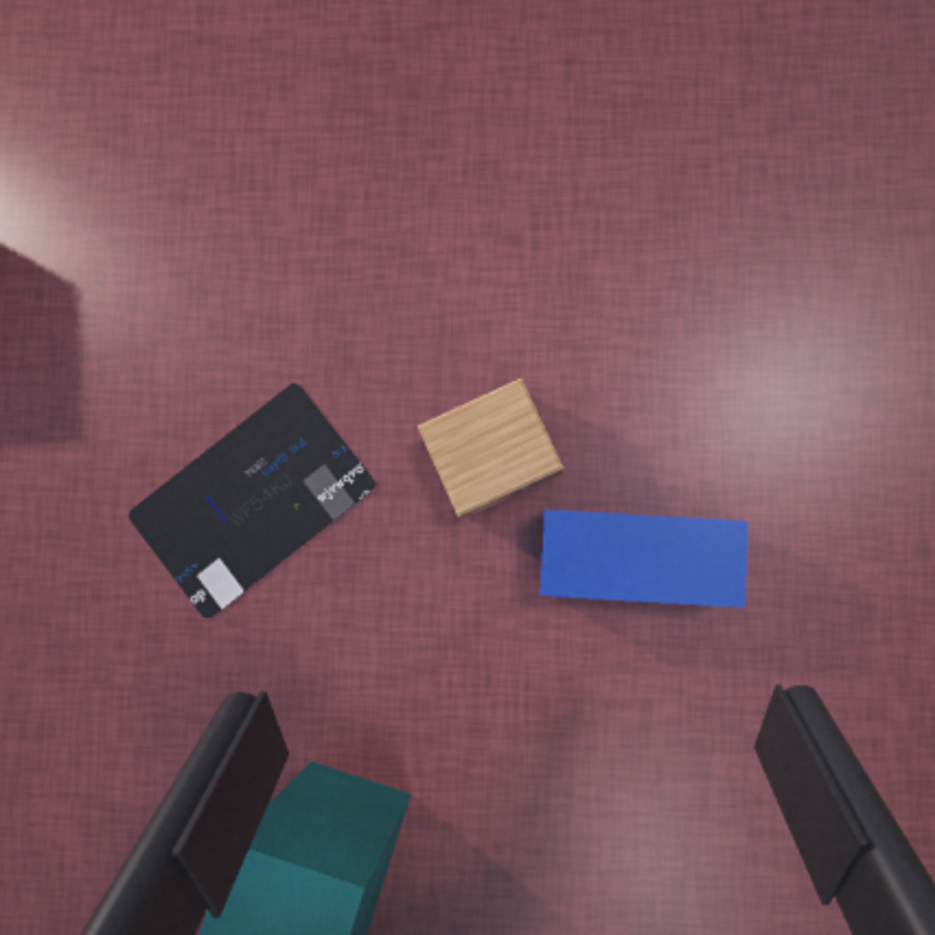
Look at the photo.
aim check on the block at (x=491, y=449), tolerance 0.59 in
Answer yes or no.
no

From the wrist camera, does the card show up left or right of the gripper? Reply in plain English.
Relative to my fingers, the card is on my left.

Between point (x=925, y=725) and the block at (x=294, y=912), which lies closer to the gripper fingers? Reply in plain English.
Of point (x=925, y=725) and the block at (x=294, y=912), the manipulator's fingertips sit nearer to the block at (x=294, y=912).

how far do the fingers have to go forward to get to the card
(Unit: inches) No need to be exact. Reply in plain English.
The card lies ahead of the gripper tips, along the gripper axis, by 4 in.

